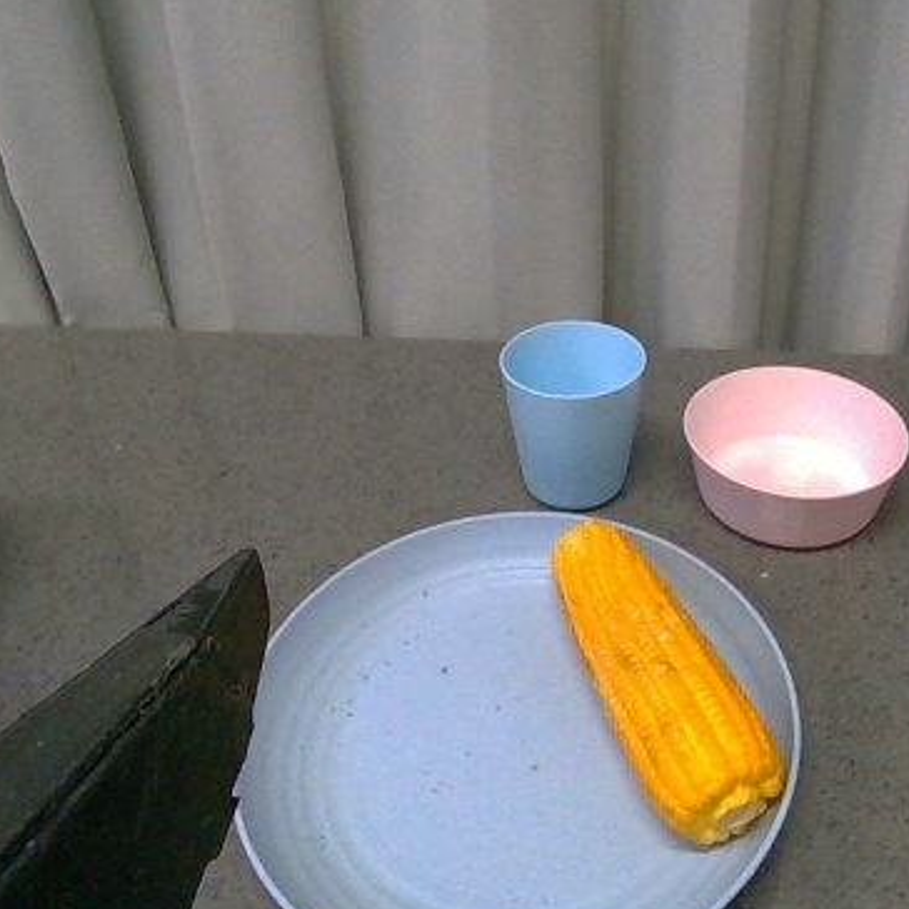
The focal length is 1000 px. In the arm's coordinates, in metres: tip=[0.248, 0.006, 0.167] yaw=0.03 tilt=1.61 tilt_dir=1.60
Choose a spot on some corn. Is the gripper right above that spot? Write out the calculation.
Corn: at (665, 678)
Going straight down, the gripper lands: below the image
Gap right in the image: about 0.019 m
Gap up in the image: about 0.204 m
Image right, in the arm's axes = (cos(yaw), sin(yaw)) = (cos(0.03), sin(0.03)) = (1.000, 0.030)
Image up, in the arm's axes = (-sin(yaw), cos(yaw)) = (-0.030, 1.000)
Move = gap right * image right + gap up * image up = 0.019 * (1.000, 0.030) + 0.204 * (-0.030, 1.000) = (0.013, 0.205) m
Goal = tip + move = (0.248, 0.006) + (0.013, 0.205) = (0.261, 0.211) m
Distance to move = sqrt(0.013^2 + 0.205^2) = 0.205 m
Lined up (within 0.02 m)? 0.205 >= 0.02, so no
